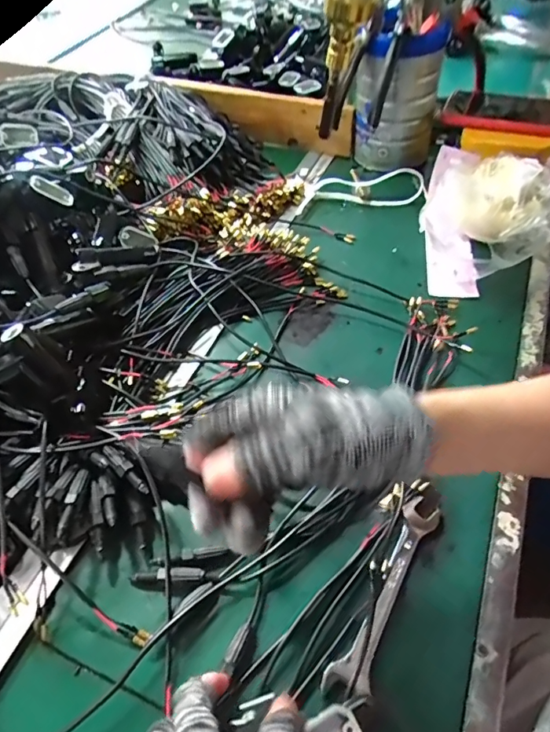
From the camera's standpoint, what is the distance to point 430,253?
503 millimetres

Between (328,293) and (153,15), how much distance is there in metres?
1.021

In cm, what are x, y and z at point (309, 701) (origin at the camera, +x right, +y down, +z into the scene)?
(2.1, 19.8, 27.6)

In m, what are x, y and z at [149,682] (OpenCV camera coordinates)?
(-0.078, 0.198, 0.292)

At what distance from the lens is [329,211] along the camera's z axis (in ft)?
1.941

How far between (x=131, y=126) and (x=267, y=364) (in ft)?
1.167

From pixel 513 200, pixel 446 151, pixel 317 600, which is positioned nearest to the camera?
pixel 317 600

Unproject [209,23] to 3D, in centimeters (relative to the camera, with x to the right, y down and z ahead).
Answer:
(-14.5, -75.6, 104.3)

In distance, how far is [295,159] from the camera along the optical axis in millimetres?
707

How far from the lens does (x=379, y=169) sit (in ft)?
2.072

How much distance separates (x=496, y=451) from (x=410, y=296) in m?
0.241

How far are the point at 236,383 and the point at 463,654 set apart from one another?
0.858ft

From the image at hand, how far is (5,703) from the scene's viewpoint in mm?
290

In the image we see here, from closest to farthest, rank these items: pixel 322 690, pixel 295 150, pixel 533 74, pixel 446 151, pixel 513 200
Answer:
pixel 322 690 → pixel 513 200 → pixel 446 151 → pixel 295 150 → pixel 533 74

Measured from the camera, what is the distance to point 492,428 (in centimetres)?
25.5

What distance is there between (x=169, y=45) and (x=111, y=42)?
0.131 metres

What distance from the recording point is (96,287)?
1.339ft

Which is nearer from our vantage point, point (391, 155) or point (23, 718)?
point (23, 718)

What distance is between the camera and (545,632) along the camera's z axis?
0.389m

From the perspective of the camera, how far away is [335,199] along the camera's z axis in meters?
0.596

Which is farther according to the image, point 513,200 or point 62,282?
point 513,200

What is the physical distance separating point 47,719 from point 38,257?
36.7 cm

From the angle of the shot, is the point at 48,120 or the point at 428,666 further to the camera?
the point at 48,120
